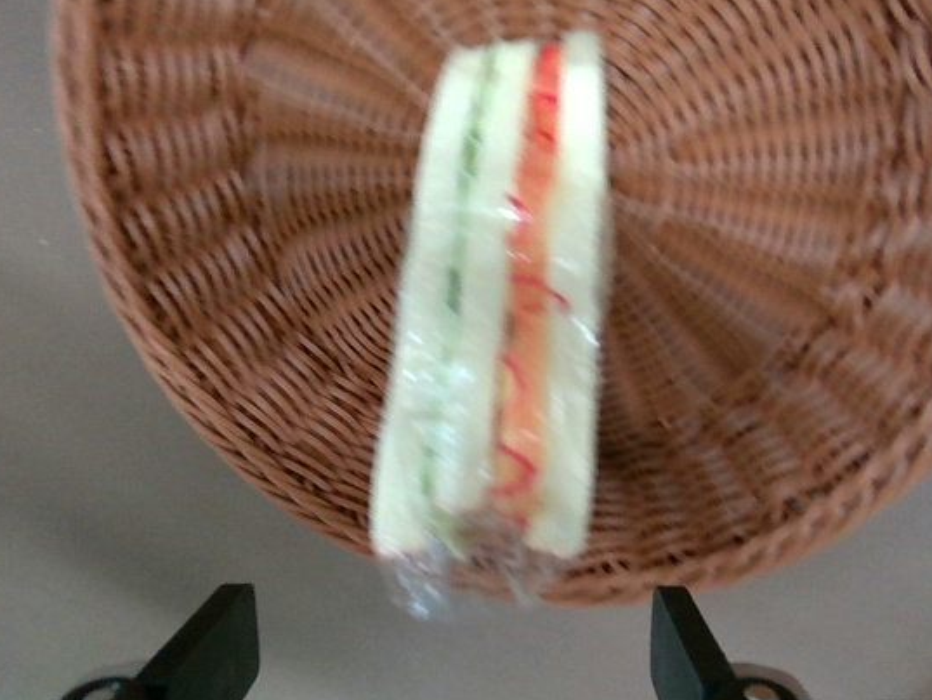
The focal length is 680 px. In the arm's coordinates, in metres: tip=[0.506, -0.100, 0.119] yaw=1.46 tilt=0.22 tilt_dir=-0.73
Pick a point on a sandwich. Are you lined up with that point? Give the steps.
Sandwich: pixel (495, 303)
Where the gripper would land: (459, 596)
Gap right in the picture ≈ 0.007 m
Gap up in the picture ≈ 0.067 m
Picture right, in the arm's axes = (cos(yaw), sin(yaw)) = (cos(1.46), sin(1.46)) = (0.111, 0.994)
Picture up, in the arm's axes = (-sin(yaw), cos(yaw)) = (-0.994, 0.111)
Move = gap right * picture right + gap up * picture up = 0.007 * (0.111, 0.994) + 0.067 * (-0.994, 0.111) = (-0.066, 0.014) m
Target = tip + move = (0.506, -0.100) + (-0.066, 0.014) = (0.440, -0.086) m
Distance to move = sqrt((-0.066)^2 + 0.014^2) = 0.067 m
Lined up (within 0.02 m)? 0.067 >= 0.02, so no
